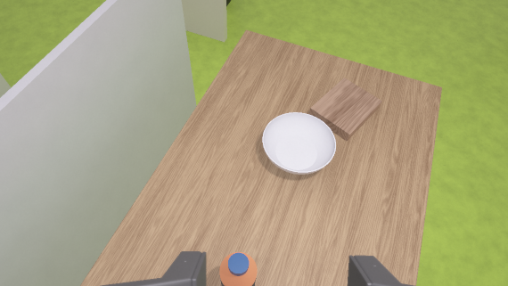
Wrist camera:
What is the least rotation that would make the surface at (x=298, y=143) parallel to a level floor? Around 0 degrees.
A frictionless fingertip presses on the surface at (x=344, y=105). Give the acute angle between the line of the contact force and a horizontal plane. Around 90 degrees.
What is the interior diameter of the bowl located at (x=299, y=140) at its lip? Around 14.8 centimeters.
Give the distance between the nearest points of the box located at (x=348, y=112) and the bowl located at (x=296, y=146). Around 3.3 centimeters.
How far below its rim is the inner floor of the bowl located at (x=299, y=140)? Around 4.2 centimeters.
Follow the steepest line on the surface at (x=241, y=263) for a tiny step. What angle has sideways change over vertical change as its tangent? Around 90 degrees.
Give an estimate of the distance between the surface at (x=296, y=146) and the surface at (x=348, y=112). Around 14.8 centimeters.
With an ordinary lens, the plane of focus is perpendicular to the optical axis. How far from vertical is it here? Around 54 degrees.
